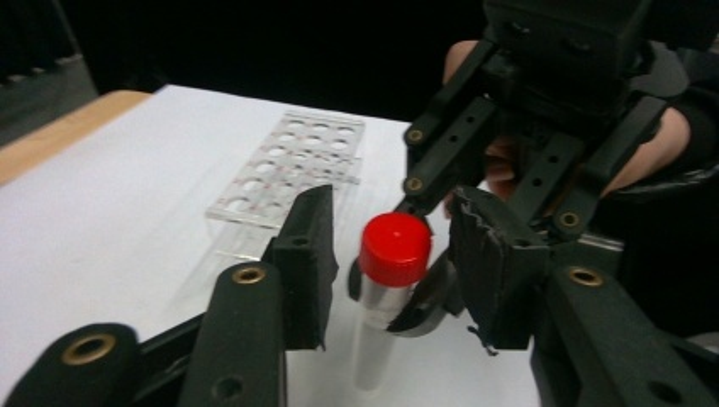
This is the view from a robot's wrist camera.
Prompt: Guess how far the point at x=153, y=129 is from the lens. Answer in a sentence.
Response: The point at x=153, y=129 lies at roughly 456 mm from the camera.

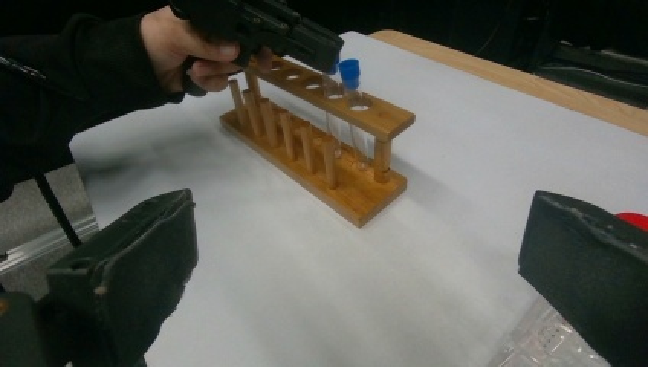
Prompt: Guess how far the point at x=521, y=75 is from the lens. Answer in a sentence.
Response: The point at x=521, y=75 lies at roughly 510 mm from the camera.

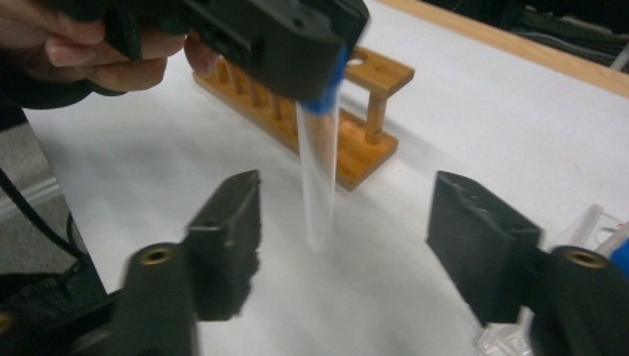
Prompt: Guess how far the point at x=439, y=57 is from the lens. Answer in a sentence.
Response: The point at x=439, y=57 lies at roughly 410 mm from the camera.

